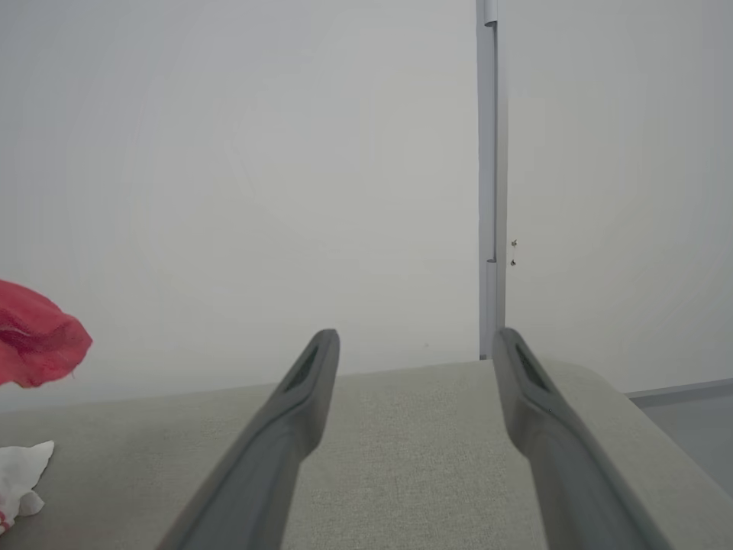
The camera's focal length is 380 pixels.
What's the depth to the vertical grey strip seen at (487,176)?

61.2 centimetres.

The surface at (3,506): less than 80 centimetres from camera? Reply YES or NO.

YES.

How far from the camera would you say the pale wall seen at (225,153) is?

58.7 centimetres.

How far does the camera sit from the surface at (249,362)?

68.7 centimetres.

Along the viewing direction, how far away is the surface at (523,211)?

68.1 centimetres.

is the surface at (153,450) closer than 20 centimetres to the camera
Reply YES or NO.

NO.

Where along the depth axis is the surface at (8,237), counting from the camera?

61.0 centimetres.

